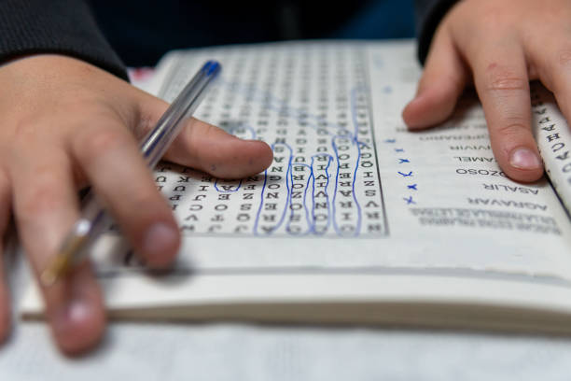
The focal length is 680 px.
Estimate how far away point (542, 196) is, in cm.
31.2
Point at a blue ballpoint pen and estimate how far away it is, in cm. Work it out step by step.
Pixel: (152, 158)
Opposite edges: (44, 283), (217, 63)
Size in the image = √((217 - 44)² + (283 - 63)²) = 280 px
True size ≈ 12.5 cm
Distance = focal length · true size / size in the image = 680 · 12.5 / 280 = 30.4 cm
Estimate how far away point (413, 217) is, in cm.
29.7
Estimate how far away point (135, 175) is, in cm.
26.8
